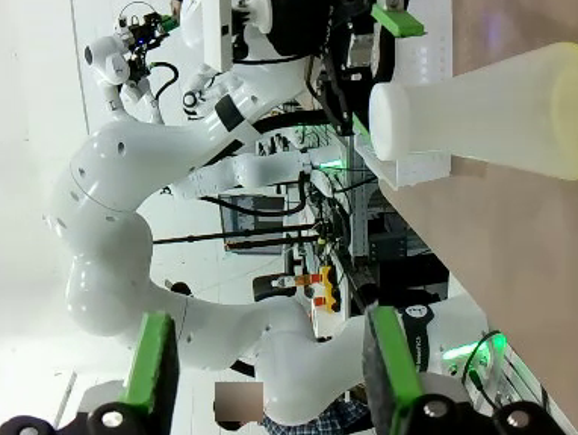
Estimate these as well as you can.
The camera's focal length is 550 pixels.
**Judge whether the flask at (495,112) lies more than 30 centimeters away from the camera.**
yes

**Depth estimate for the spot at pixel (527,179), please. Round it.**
48 centimeters

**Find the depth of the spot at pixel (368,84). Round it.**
44 centimeters

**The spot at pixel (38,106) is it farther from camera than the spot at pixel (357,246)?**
yes

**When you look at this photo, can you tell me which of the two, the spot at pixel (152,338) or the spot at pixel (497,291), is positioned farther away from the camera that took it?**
the spot at pixel (497,291)

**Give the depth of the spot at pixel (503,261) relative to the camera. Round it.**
55 centimeters

